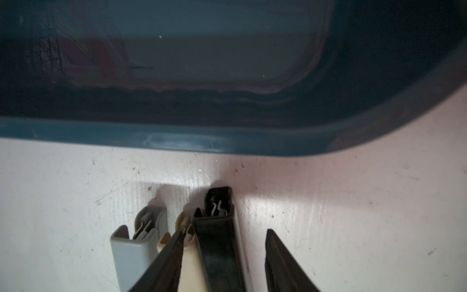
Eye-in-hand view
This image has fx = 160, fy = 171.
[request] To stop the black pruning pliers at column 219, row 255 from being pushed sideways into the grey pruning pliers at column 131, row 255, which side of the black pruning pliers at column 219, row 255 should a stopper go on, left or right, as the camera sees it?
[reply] left
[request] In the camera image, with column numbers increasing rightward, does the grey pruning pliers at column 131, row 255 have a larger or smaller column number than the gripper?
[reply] smaller
